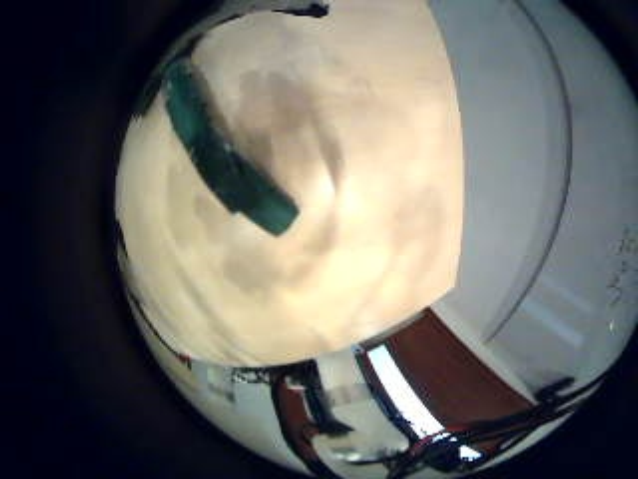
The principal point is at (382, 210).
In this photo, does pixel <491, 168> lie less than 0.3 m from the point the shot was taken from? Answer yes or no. No.
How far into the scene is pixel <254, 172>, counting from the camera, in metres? 0.097 m, roughly.
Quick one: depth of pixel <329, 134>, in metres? About 0.133 m.
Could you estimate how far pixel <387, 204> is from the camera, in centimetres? 18.5 cm or so.
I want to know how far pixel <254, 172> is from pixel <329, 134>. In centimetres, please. About 7.9 cm, straight-line.
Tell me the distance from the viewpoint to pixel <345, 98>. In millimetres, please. I'd estimate 128 mm.
